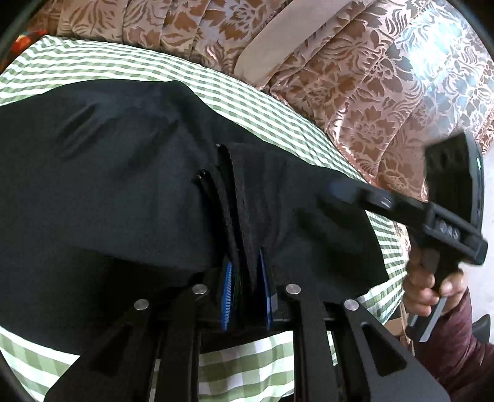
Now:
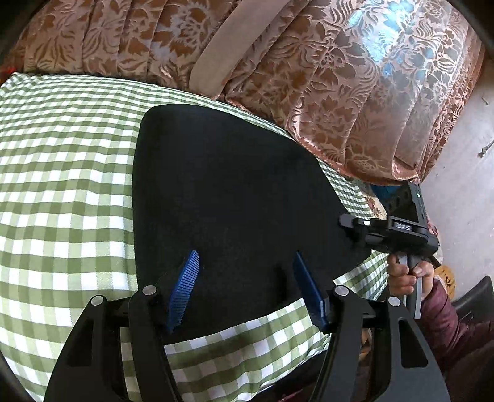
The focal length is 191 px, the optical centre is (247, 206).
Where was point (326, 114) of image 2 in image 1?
[367, 124]
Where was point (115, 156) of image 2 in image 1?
hidden
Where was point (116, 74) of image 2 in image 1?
[158, 48]
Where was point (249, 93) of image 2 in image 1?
[294, 89]
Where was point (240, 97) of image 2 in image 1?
[285, 91]
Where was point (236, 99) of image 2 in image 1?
[280, 92]
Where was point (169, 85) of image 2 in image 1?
[213, 67]
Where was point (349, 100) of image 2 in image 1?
[393, 114]
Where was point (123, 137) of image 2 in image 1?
hidden
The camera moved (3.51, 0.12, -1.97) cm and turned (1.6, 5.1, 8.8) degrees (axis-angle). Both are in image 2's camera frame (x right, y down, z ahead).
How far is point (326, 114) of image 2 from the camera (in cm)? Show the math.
Same point in image 1: (367, 124)
Lens distortion: too large to triangulate
Depth ≈ 50.7 cm
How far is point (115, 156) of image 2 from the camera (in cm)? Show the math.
Same point in image 1: hidden, so can't triangulate
Depth ≈ 18.6 cm
